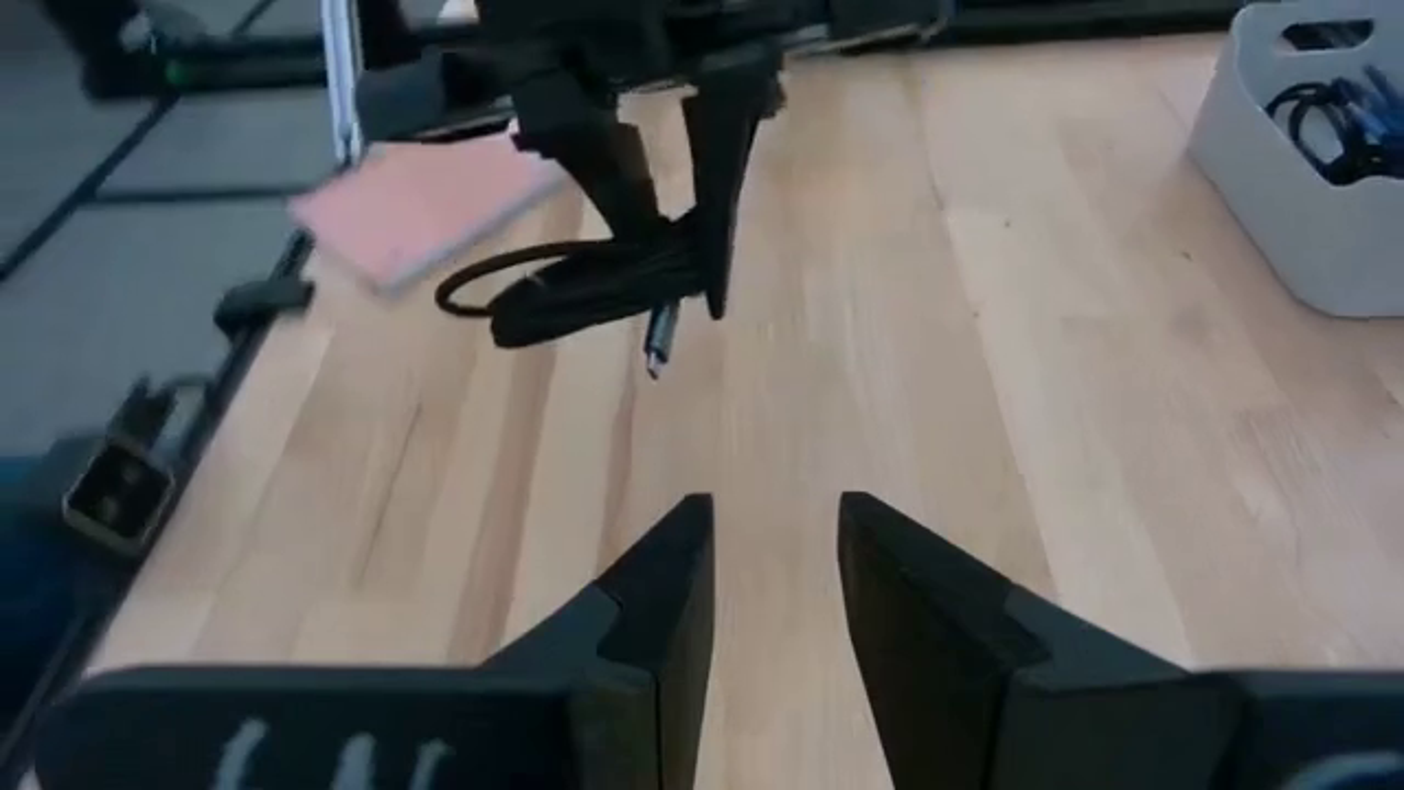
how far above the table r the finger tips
19.1 centimeters

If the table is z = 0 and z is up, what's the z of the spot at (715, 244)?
14.1 centimeters

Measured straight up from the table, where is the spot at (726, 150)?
16.6 centimeters

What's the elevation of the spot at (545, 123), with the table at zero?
17.9 centimeters

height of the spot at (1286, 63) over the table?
5.1 centimeters

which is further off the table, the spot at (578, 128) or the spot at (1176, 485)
the spot at (578, 128)

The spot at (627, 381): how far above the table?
0.0 centimeters

